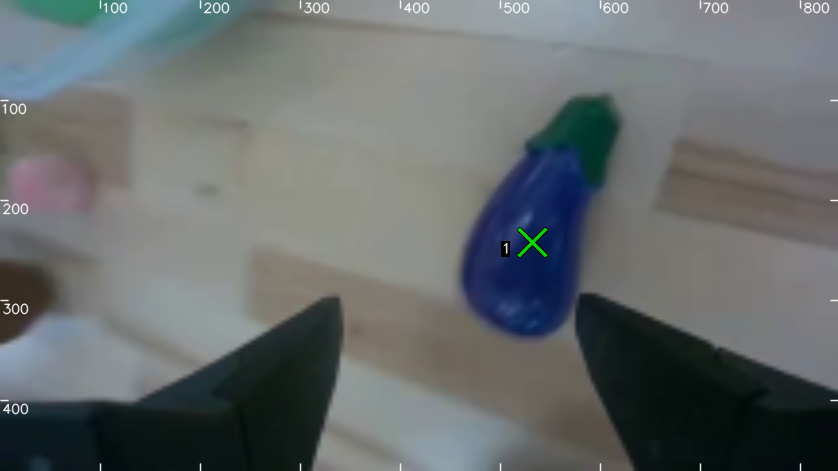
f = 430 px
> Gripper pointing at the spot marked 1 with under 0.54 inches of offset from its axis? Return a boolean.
False
